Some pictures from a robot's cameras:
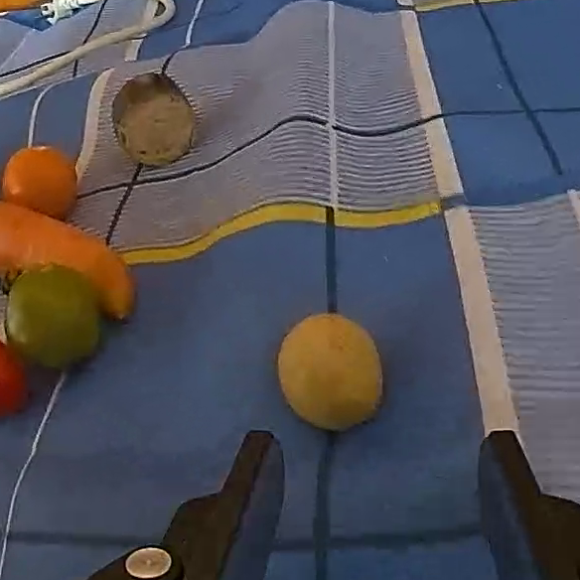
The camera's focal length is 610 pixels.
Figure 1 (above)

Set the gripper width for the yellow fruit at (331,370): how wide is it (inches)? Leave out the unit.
1.0
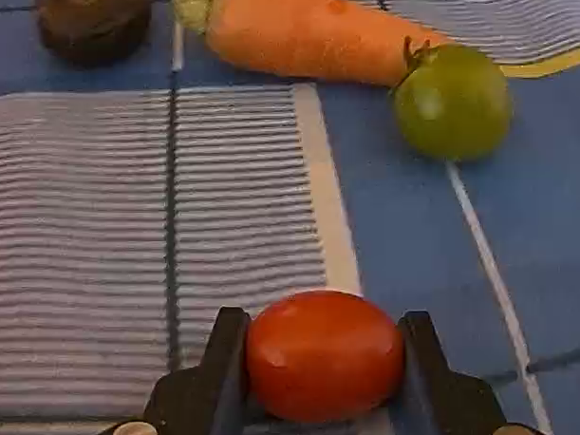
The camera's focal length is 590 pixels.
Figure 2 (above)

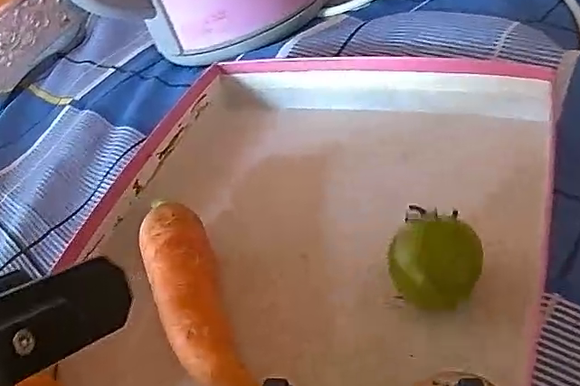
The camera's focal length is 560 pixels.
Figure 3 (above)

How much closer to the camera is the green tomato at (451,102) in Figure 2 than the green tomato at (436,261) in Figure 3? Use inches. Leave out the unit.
1.4
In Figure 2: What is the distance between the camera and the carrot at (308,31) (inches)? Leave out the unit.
6.7
